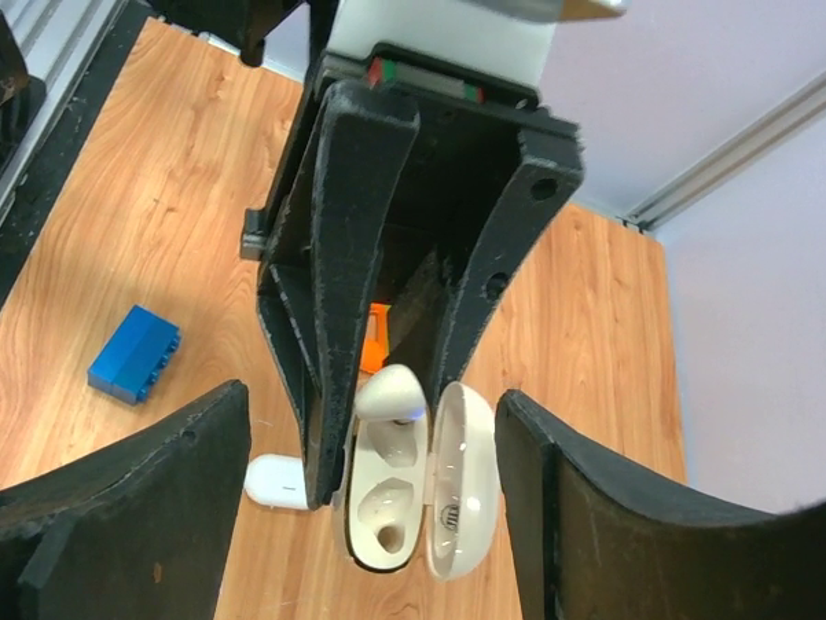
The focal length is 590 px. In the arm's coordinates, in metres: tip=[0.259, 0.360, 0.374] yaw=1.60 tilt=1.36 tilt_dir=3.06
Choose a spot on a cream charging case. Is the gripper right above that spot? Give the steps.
Cream charging case: pixel (419, 466)
Where the gripper would land: (332, 426)
Error right in the picture ≈ 0.023 m
Error up in the picture ≈ -0.012 m
Picture right, in the arm's axes = (cos(yaw), sin(yaw)) = (cos(1.60), sin(1.60)) = (-0.029, 1.000)
Picture up, in the arm's axes = (-sin(yaw), cos(yaw)) = (-1.000, -0.029)
Move = error right * picture right + error up * picture up = 0.023 * (-0.029, 1.000) + (-0.012) * (-1.000, -0.029) = (0.011, 0.023) m
Goal = tip + move = (0.259, 0.360) + (0.011, 0.023) = (0.270, 0.383) m
Length of the move = sqrt(0.011^2 + 0.023^2) = 0.025 m
Lined up (within 0.02 m)? 0.025 >= 0.02, so no
